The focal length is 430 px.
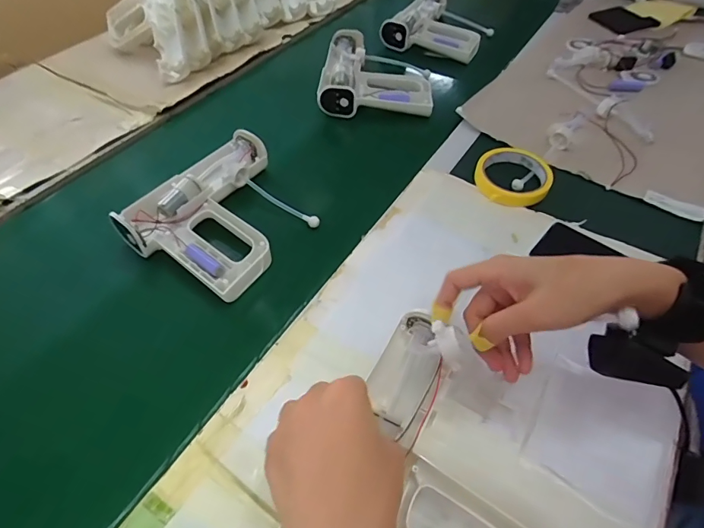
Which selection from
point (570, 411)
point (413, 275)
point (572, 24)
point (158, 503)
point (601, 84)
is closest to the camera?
point (158, 503)

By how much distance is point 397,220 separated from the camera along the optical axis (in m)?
0.518

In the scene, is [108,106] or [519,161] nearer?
[519,161]

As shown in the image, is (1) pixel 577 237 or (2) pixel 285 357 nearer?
(2) pixel 285 357

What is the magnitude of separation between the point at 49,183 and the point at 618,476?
0.725 m

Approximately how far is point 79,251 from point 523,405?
0.704 meters

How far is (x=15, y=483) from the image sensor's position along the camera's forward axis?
0.562 meters

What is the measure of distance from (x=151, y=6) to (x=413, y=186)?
0.634m

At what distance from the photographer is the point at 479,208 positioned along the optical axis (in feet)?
1.764

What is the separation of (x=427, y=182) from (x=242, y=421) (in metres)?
0.364

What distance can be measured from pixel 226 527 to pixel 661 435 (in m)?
0.361

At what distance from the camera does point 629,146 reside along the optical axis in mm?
600

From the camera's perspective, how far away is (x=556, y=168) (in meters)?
0.579

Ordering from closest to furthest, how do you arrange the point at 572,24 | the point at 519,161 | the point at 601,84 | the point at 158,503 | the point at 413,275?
the point at 158,503, the point at 413,275, the point at 519,161, the point at 601,84, the point at 572,24

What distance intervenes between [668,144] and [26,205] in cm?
88.2

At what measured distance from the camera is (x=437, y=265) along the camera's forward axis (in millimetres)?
482

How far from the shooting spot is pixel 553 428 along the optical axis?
367 mm

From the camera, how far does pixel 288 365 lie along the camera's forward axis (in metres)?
0.398

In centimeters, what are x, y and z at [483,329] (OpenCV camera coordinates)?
(9.8, 4.8, 32.0)

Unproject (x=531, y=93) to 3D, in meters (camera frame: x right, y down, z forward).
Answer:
(0.290, -0.274, 0.695)

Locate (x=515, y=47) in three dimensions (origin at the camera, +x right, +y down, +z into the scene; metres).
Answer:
(0.342, -0.451, 0.898)

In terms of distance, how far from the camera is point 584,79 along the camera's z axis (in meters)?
0.735

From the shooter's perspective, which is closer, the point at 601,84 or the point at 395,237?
the point at 395,237
